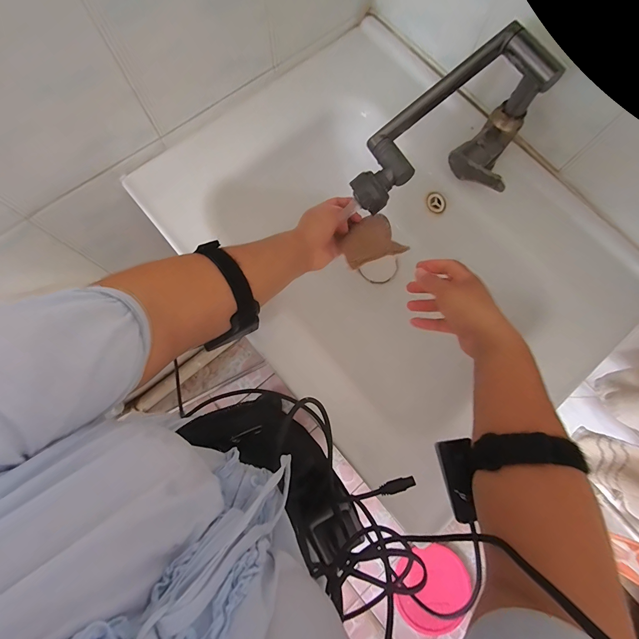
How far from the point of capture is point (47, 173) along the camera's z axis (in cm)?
40.2

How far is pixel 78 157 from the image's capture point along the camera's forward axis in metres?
0.409

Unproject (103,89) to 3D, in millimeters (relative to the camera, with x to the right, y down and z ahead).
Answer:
(-236, -252, 366)

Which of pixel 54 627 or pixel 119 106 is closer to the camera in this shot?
pixel 54 627

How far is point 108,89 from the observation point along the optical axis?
1.212 feet

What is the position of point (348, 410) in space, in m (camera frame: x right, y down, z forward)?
(0.040, 0.127, 0.467)

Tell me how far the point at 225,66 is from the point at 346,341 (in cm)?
40.7

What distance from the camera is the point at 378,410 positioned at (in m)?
0.459

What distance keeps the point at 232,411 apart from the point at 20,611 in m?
0.291

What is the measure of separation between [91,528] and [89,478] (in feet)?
0.091

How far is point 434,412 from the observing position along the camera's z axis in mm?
430

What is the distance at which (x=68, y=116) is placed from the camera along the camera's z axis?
0.365 m

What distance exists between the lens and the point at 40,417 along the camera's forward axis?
173 millimetres

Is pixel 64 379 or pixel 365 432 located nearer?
pixel 64 379

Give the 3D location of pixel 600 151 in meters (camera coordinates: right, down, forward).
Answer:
(0.347, -0.208, 0.413)

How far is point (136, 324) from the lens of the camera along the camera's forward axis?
0.796ft

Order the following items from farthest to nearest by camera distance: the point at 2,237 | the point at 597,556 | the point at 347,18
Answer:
the point at 347,18 → the point at 2,237 → the point at 597,556

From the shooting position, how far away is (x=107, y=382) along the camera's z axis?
0.690ft

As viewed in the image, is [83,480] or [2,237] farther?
[2,237]

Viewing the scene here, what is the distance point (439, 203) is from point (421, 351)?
0.755 ft

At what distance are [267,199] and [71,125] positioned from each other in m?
0.240

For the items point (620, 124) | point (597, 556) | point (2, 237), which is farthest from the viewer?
point (2, 237)

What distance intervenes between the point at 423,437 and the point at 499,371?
0.543ft
